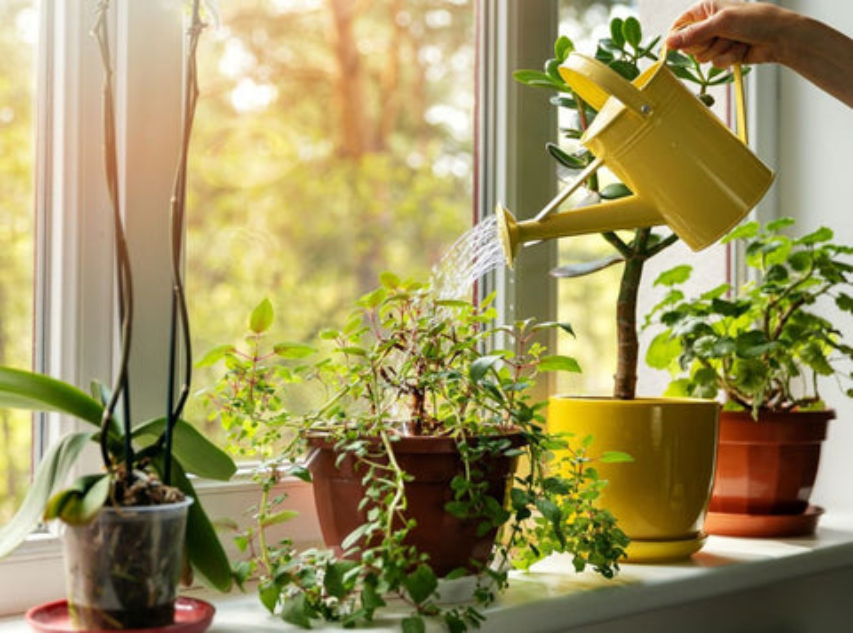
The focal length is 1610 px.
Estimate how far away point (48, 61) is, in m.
1.554
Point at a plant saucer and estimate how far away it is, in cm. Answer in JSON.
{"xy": [765, 523], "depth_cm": 194.6}
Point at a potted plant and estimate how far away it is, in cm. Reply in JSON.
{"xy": [633, 418], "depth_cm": 172.3}
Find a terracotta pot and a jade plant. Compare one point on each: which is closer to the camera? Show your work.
Terracotta pot: at (420, 496), depth ≈ 151.0 cm
Jade plant: at (578, 157), depth ≈ 175.0 cm
Compare the depths: 151.0 < 175.0
Closer: terracotta pot
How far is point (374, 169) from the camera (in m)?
1.820
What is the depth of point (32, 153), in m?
1.554
